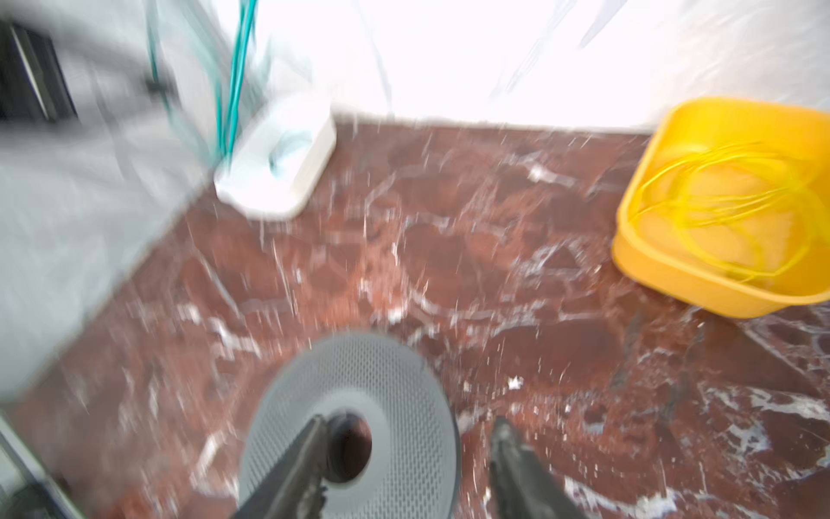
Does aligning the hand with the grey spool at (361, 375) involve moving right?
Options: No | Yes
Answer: No
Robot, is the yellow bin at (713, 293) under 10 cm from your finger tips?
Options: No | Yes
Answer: No
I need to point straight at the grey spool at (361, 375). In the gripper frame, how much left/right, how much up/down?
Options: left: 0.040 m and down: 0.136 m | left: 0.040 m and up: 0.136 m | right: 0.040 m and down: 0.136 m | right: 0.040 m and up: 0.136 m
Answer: left: 0.040 m and down: 0.136 m
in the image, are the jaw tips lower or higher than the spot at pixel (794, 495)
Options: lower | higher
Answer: higher
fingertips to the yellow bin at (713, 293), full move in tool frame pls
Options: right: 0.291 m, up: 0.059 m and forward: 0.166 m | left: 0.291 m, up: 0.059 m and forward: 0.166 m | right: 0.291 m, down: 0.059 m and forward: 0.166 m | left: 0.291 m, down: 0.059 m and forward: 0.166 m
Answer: right: 0.291 m, down: 0.059 m and forward: 0.166 m
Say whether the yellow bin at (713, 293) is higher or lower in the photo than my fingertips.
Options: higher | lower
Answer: higher
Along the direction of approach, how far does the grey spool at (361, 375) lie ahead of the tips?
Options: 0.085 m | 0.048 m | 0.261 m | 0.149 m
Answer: 0.149 m
